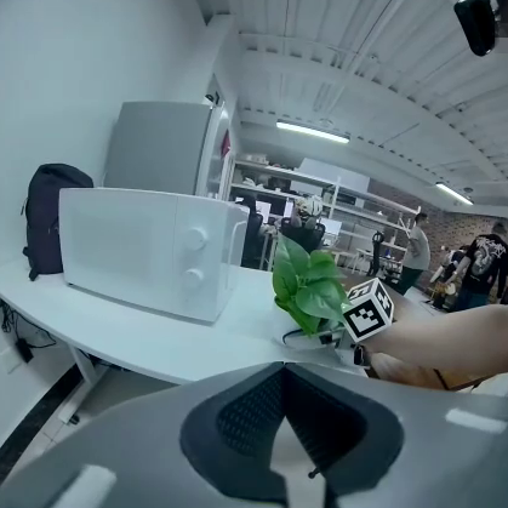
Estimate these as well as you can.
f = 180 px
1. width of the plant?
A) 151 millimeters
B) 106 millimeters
B
